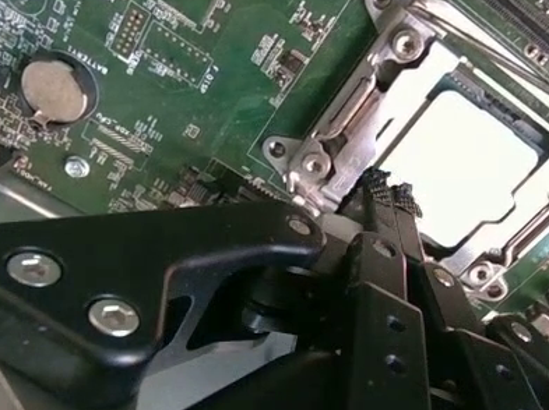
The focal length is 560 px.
What's the z-distance of the cpu cover near (377, 99) from the camera?
A. 4.8 centimeters
B. 16.2 centimeters
C. 8.8 centimeters
B
how far away is the spot at (78, 230) from the camera in this shot
A. 14.2 centimeters
B. 8.4 centimeters
B
Which of these two is further from the camera: the spot at (69, 14), the spot at (74, 377)?
A. the spot at (69, 14)
B. the spot at (74, 377)
A
Please determine how far apart the cpu cover near (377, 99) and the spot at (74, 377) are.
A. 12.0 centimeters
B. 25.1 centimeters
A
What is the distance between the camera and the spot at (2, 267)?
A. 24.8 centimeters
B. 45.7 centimeters
C. 13.5 centimeters
D. 7.3 centimeters
D
How far is the spot at (78, 230) located from the spot at (2, 267)?
A. 2.5 centimeters
B. 1.3 centimeters
B
How much more distant than the spot at (514, 338) is the spot at (400, 166)?
A. 6.1 centimeters
B. 2.0 centimeters
C. 3.5 centimeters
D. 10.8 centimeters
A
Tell me the distance from the camera to the spot at (200, 106).
A. 6.9 centimeters
B. 11.1 centimeters
C. 4.2 centimeters
D. 18.0 centimeters
D
